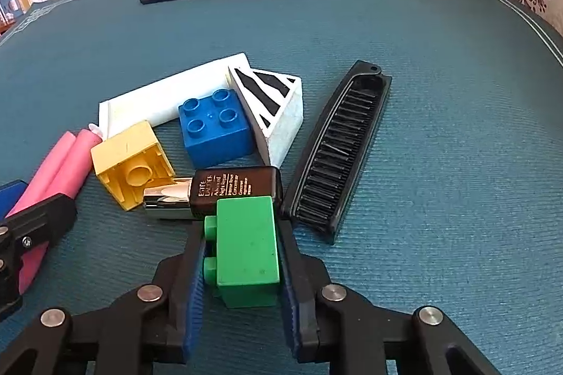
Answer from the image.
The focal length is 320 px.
Measured across, the black folding comb at 317,199 comes to three centimetres.
